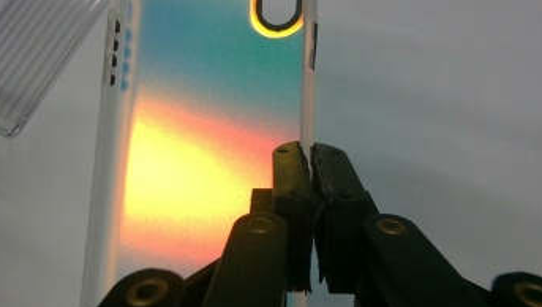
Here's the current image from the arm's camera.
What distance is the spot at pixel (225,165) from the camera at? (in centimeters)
9.5 cm.
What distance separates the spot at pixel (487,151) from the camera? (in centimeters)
16.8 cm.
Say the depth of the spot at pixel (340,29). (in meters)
0.208 m.
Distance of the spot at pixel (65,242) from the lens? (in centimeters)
20.5 cm.
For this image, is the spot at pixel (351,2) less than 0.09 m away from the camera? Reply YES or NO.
NO.
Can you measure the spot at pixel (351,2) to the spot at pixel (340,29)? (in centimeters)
2.1 cm.
